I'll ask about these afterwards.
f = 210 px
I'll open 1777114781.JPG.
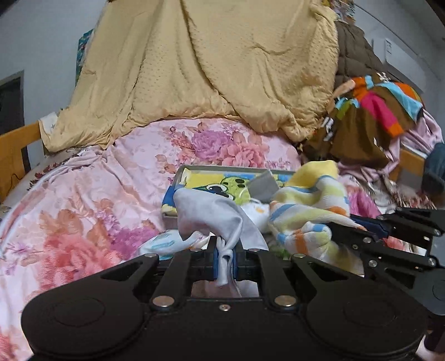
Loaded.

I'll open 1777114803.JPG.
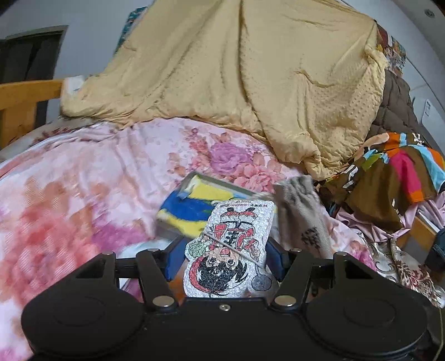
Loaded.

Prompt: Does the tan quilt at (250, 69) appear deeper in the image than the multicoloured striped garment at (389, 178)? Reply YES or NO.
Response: YES

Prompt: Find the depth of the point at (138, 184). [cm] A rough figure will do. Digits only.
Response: 41

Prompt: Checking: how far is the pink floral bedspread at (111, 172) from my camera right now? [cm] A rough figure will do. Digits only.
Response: 37

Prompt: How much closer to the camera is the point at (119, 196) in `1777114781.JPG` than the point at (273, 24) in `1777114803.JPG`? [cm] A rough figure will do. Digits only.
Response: 37

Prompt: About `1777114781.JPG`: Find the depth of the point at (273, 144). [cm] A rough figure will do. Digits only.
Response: 71

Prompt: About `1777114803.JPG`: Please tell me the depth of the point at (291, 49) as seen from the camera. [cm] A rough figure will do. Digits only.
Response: 81

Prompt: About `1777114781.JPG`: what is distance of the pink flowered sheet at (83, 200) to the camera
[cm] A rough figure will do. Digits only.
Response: 31

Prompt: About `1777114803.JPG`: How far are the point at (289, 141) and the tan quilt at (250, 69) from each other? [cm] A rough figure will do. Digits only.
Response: 39

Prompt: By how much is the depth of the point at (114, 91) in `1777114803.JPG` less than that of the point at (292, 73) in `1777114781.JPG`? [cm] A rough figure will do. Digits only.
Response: 13

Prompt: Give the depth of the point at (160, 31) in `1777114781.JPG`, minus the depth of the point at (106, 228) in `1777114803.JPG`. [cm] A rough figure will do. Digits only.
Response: 42

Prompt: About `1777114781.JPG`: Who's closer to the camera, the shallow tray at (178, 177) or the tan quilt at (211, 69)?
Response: shallow tray

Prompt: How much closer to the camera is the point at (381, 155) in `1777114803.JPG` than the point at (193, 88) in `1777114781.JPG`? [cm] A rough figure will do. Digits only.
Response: 17

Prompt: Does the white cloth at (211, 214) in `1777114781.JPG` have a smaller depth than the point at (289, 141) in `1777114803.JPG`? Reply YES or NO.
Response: YES

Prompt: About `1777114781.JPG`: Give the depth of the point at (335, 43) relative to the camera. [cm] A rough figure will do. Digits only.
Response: 59

